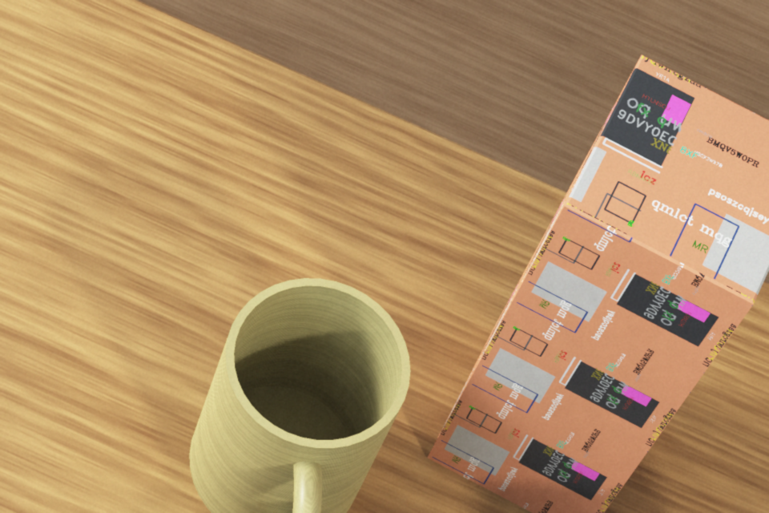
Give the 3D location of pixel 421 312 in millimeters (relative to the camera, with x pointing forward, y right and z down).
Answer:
(1065, 15, 22)

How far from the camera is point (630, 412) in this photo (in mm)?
944

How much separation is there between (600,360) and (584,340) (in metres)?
0.011

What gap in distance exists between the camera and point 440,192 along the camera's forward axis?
109.2cm

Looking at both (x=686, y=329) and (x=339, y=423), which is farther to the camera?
(x=339, y=423)

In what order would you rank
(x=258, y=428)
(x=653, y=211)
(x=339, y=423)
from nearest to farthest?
(x=653, y=211), (x=258, y=428), (x=339, y=423)

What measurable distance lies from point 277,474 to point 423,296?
14.0 centimetres

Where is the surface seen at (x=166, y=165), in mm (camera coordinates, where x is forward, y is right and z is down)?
(1072, -86, -36)

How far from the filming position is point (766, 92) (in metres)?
2.022

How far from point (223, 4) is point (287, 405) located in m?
0.964

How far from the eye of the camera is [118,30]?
1.096 m

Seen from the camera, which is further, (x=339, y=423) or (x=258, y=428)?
(x=339, y=423)

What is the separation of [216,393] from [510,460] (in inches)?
4.76

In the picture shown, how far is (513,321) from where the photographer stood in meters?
0.930

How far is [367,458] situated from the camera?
96.1cm

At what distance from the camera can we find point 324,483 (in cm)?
96.0

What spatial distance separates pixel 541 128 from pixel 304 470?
1.051m

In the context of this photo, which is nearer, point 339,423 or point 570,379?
point 570,379

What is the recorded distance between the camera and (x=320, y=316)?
0.980 meters

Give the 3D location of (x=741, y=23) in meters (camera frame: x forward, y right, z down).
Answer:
(2.047, 0.269, -0.175)

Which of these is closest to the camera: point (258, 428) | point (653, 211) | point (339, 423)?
point (653, 211)

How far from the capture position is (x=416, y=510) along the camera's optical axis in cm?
102.4

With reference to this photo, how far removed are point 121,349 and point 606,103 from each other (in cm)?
100.4
